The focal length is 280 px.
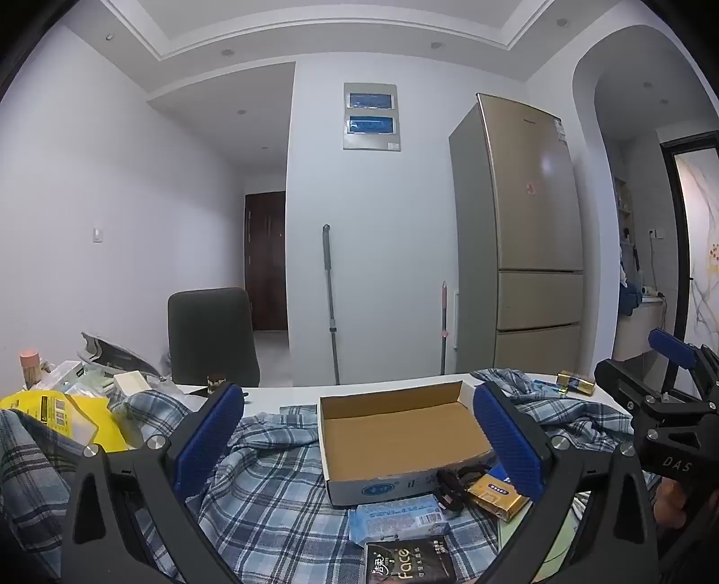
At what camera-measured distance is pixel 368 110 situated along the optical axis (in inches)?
53.07

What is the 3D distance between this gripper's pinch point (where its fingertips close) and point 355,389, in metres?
0.417

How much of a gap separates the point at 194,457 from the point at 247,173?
452.4 centimetres

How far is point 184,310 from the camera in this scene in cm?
90.3

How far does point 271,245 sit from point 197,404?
12.625 ft

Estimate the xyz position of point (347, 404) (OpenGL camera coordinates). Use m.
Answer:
(-0.018, -0.152, -0.395)

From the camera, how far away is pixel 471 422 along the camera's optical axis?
360 millimetres

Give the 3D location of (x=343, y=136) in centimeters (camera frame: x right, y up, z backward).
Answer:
(-8.7, 95.4, -137.0)

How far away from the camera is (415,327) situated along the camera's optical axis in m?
1.511

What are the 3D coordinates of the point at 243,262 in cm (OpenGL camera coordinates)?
(-177.4, 63.2, -393.9)

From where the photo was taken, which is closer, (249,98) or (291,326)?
(291,326)

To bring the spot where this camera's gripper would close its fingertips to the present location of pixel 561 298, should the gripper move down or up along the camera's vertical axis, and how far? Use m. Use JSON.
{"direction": "up", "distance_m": 0.059}

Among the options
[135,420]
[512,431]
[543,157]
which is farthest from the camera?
[543,157]

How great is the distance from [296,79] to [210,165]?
1933 millimetres

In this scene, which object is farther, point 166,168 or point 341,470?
point 166,168

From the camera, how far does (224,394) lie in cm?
9.3

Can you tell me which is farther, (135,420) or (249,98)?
(249,98)

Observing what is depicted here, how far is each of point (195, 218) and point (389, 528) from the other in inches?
121.80

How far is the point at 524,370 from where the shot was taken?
3.426 ft

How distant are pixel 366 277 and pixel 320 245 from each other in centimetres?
30.6

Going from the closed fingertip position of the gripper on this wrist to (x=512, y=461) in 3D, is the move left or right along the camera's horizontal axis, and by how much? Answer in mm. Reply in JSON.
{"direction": "right", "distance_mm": 52}

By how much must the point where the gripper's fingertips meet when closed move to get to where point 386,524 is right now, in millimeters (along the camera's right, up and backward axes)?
(22, -147, -41)

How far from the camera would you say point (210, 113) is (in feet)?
5.888

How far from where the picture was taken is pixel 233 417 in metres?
0.095

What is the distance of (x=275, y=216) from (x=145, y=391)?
399.0 centimetres

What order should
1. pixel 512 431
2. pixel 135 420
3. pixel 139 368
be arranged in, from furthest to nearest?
pixel 139 368 → pixel 135 420 → pixel 512 431

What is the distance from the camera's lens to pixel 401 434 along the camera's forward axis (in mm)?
349
